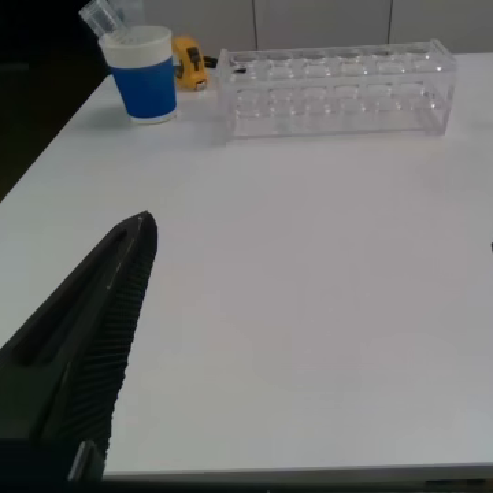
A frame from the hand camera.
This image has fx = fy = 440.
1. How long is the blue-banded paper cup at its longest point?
About 10.9 centimeters.
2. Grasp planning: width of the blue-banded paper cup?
About 6.3 centimeters.
